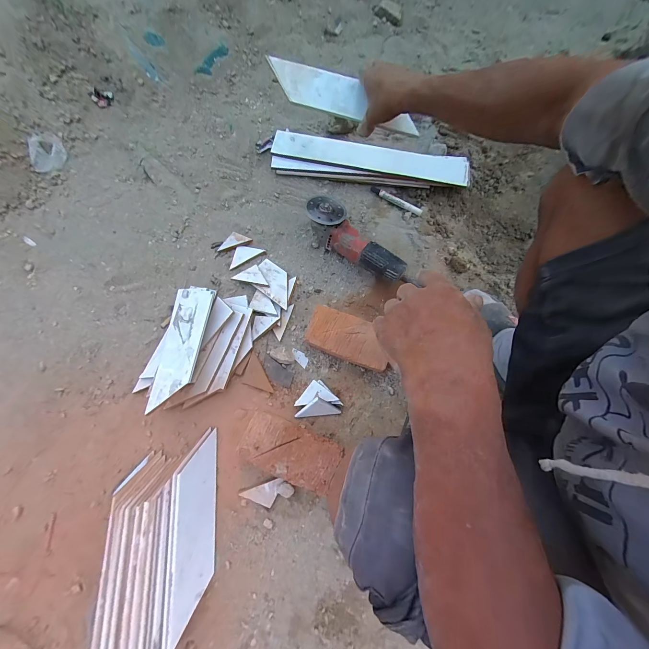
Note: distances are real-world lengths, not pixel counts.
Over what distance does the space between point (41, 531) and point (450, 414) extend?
77.8 centimetres

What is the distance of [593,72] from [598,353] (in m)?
0.277

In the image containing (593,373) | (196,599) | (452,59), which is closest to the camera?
(593,373)

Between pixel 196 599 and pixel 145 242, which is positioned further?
pixel 145 242

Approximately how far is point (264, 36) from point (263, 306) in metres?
0.920

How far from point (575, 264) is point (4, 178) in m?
1.215

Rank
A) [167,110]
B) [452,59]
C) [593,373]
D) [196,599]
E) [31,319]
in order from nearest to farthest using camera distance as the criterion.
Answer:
[593,373] → [196,599] → [31,319] → [167,110] → [452,59]

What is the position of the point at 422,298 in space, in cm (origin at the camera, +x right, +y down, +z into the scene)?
(7.8, -2.1, 22.1)

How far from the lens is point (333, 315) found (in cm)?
59.7

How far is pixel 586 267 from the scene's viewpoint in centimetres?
30.7

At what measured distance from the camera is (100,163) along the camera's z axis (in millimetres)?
747

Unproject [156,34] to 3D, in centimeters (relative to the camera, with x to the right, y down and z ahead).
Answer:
(-46.8, -81.0, 77.3)

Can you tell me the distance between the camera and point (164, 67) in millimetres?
777

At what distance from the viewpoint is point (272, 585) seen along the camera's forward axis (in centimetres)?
49.7

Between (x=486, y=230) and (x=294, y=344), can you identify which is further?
(x=486, y=230)

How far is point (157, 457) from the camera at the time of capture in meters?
0.552

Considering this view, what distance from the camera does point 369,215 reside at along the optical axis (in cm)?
71.4

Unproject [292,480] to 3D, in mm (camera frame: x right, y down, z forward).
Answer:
(-58, 283, 500)

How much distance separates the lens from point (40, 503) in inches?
21.05

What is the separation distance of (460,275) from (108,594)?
89.7 centimetres

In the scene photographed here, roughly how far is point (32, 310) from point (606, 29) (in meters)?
1.867

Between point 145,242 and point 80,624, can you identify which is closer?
point 80,624

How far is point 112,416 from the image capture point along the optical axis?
0.592 meters
